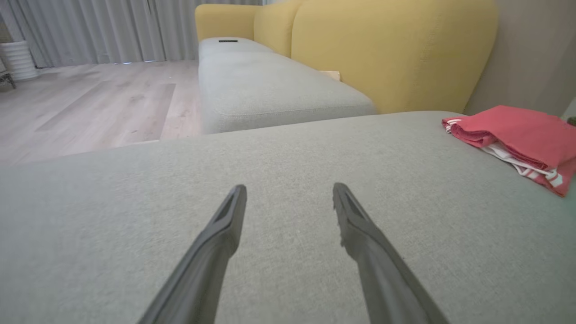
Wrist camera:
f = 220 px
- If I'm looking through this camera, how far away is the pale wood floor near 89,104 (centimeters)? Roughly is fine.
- About 158 centimeters
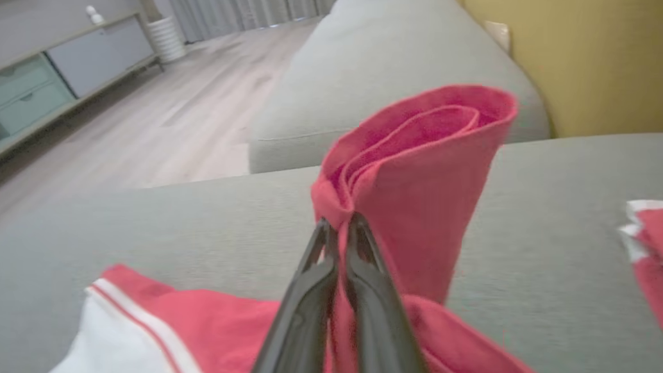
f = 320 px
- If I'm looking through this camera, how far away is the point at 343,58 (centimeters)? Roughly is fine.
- About 77 centimeters
